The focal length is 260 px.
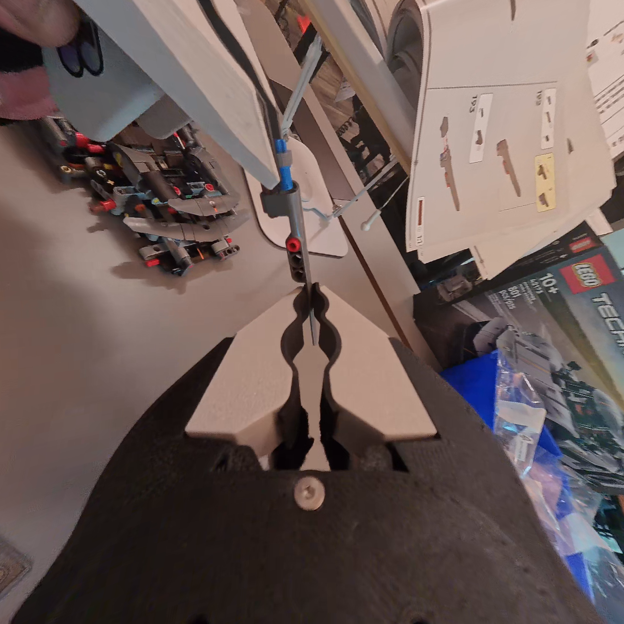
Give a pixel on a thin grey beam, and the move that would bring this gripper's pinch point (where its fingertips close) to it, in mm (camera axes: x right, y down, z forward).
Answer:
[297,236], offset (-6, -15, -47)

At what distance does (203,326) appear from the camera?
226 millimetres

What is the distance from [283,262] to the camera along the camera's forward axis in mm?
322

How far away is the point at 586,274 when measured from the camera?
33.8cm

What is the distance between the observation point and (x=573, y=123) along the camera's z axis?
0.925 feet

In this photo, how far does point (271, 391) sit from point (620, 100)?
0.49 m

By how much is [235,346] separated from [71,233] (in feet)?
0.62

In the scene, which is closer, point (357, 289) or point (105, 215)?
point (105, 215)

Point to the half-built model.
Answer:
[168,209]

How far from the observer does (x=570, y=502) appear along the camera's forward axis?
13.70 inches

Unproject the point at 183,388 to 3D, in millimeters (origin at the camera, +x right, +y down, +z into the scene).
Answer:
(-37, 22, 75)

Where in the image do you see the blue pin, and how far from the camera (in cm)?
(287, 179), 9.6 cm

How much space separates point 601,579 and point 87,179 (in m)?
0.64

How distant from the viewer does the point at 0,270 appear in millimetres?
157

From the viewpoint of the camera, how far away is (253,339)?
0.09 m

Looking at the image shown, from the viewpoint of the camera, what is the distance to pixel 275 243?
0.32 m

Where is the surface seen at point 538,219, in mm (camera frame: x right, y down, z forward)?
(255, -105, 296)

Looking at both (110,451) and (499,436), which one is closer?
(110,451)

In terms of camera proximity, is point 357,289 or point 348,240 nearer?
point 357,289

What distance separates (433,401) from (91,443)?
0.625 ft
